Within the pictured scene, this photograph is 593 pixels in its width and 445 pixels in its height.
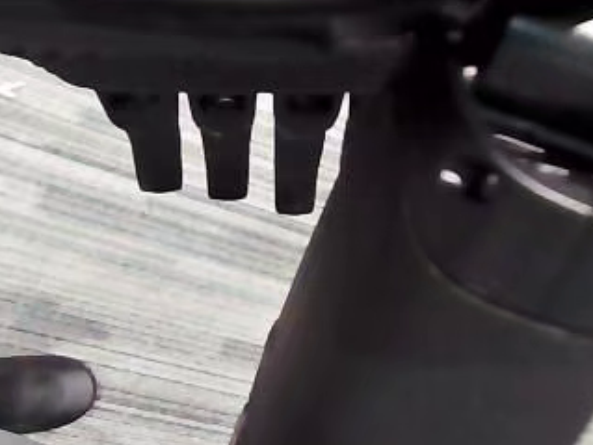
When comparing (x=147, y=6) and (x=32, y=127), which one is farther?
(x=32, y=127)

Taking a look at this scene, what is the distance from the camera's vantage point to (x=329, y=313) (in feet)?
0.271

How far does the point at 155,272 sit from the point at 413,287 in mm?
636

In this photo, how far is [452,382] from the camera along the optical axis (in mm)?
74

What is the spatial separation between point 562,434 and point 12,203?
0.656 m

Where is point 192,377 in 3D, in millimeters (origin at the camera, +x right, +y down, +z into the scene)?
(-124, 186, 677)

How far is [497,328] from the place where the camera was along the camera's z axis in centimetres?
6.8

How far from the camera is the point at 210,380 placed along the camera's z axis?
686 mm

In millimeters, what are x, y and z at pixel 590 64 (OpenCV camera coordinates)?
(30, -16, 58)

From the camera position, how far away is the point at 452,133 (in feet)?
0.196

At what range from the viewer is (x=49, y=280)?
2.064ft

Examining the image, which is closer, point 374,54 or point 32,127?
point 374,54

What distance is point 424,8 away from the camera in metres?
0.060

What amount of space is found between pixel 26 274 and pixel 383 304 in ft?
2.073

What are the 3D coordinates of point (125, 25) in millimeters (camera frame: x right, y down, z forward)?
(-19, -22, 62)

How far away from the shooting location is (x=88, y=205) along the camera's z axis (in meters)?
0.656

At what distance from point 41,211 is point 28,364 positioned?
16.9 cm

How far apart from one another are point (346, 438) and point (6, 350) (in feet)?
2.034

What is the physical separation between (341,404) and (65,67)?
6.3cm

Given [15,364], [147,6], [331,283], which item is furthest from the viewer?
[15,364]

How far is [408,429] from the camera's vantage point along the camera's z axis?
8.0 cm

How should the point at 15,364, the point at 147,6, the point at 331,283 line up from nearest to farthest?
1. the point at 147,6
2. the point at 331,283
3. the point at 15,364

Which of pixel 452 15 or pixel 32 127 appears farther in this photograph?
pixel 32 127
